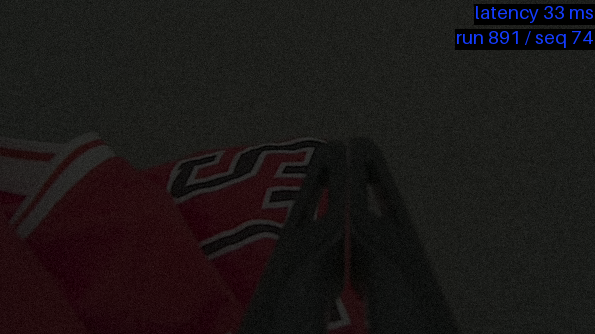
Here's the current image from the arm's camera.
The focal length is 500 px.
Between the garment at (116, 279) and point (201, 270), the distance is 2.6cm.
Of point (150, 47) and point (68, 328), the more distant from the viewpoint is point (150, 47).
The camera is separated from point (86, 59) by 32.8cm.
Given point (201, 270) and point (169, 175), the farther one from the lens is point (169, 175).
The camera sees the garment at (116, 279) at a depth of 16.1cm.
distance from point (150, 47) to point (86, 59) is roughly 4.1cm
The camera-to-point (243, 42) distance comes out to 33.7cm.
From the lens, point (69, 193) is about 17.6cm away.
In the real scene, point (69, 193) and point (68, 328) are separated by 5.0cm, point to point.
